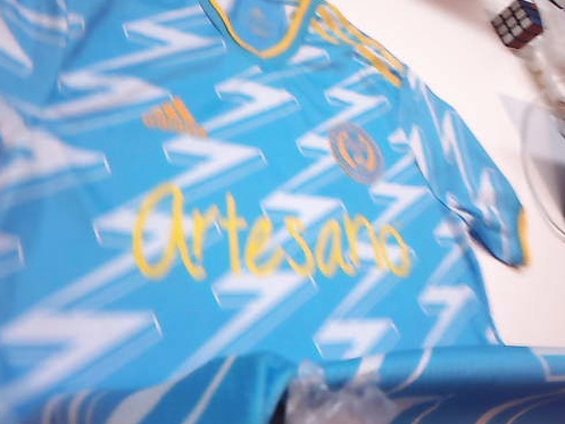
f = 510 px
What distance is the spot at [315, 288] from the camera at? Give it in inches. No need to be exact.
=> About 17 in.
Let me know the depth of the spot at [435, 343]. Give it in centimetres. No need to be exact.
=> Roughly 48 cm from the viewpoint.
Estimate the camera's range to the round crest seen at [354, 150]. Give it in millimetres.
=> Maybe 537 mm.
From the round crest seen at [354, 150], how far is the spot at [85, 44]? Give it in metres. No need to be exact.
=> Somewhere around 0.27 m.
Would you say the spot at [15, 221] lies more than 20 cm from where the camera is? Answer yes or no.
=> Yes.
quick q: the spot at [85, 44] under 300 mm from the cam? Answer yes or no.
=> No.
